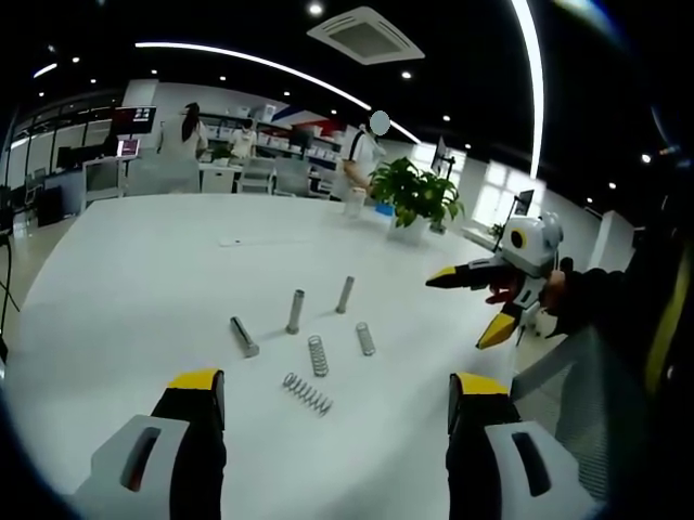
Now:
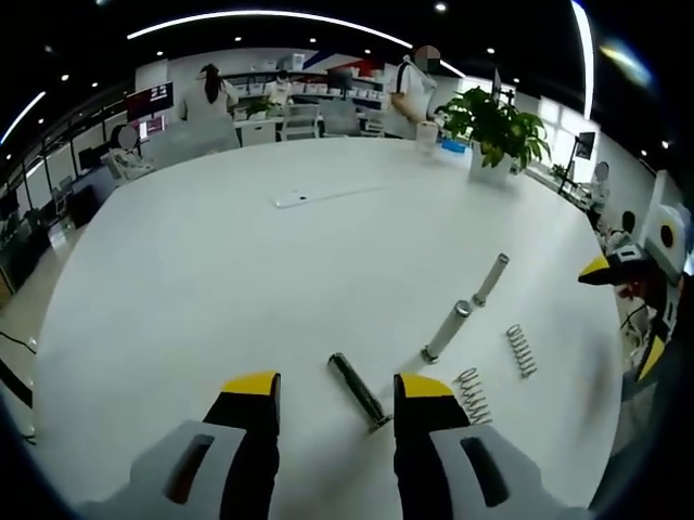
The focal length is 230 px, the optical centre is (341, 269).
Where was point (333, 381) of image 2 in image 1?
[233, 334]
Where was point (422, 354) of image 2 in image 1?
[289, 331]
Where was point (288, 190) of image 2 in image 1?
[232, 235]
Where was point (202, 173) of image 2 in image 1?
[168, 209]
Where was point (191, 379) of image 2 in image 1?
[154, 325]
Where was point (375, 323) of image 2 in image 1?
[264, 312]
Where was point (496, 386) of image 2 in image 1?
[341, 356]
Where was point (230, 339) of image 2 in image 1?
[180, 309]
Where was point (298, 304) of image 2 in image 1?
[222, 298]
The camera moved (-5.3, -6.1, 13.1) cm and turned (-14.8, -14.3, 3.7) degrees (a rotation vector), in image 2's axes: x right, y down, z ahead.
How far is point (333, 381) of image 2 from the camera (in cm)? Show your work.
Same point in image 1: (233, 334)
Lens distortion: too large to triangulate
Depth by eye ≈ 14.1 cm
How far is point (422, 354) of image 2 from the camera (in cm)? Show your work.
Same point in image 1: (289, 331)
Lens distortion: too large to triangulate
Depth by eye ≈ 16.0 cm
